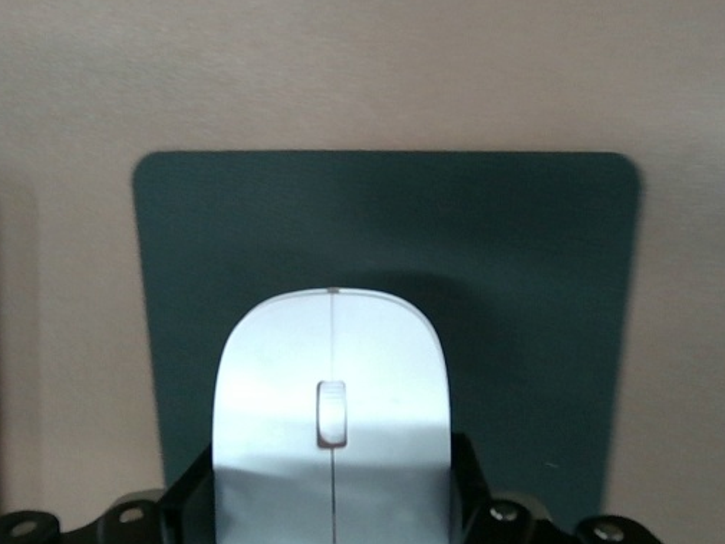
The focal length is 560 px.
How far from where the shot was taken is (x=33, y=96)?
0.592ft

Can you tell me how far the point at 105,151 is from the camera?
0.182 m

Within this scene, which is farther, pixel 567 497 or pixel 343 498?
pixel 567 497

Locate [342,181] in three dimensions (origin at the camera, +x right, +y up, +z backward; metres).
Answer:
(-0.006, 0.028, -0.175)

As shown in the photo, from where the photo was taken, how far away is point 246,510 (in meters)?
0.131

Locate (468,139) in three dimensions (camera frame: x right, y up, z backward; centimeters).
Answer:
(3.2, 4.0, -16.9)

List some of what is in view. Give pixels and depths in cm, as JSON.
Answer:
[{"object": "white mouse", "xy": [336, 405], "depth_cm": 13.1}]

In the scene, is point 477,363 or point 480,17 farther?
point 477,363

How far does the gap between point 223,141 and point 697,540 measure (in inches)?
8.36

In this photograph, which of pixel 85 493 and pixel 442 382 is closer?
pixel 442 382

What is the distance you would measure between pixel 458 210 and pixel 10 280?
15.8cm

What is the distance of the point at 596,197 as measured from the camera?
0.552ft

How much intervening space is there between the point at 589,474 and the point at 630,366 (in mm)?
41

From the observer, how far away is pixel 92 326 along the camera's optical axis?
19.8cm

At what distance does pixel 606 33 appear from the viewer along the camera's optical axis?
0.516 ft

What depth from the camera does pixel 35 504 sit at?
0.220 m

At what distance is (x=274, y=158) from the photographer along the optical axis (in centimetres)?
17.6

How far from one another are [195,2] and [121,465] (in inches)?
6.52
